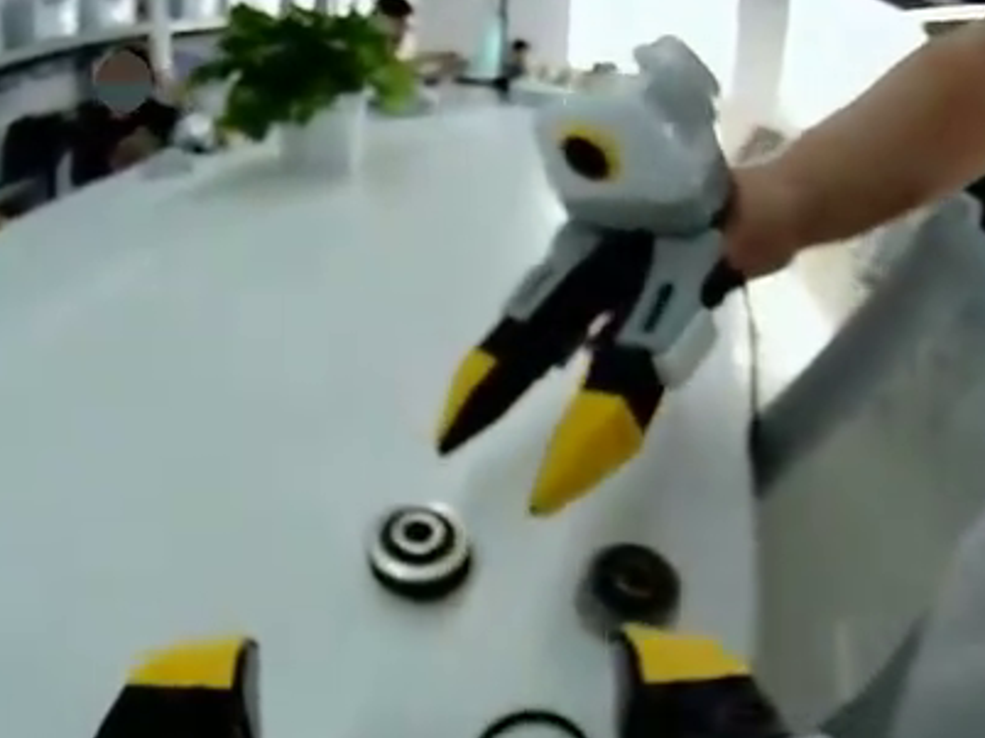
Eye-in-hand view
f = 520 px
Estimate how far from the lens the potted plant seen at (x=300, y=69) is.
Approx. 63.8 centimeters
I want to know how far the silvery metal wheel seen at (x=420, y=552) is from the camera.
Approx. 19.5 centimeters
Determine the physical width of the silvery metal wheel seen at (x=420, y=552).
Approx. 4.0 centimeters
